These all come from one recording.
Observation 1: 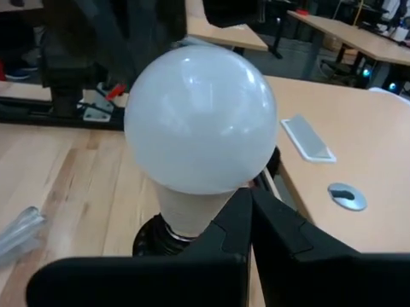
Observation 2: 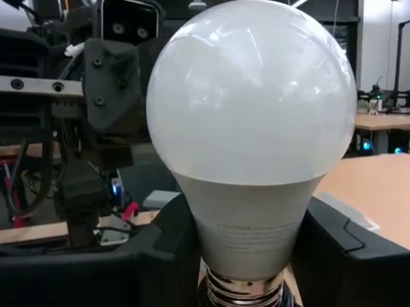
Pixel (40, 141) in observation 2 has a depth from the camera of 173mm.
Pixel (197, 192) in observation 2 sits 70mm from the camera.
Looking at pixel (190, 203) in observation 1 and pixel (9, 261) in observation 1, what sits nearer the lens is pixel (190, 203) in observation 1.
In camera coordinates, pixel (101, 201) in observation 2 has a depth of 524mm.
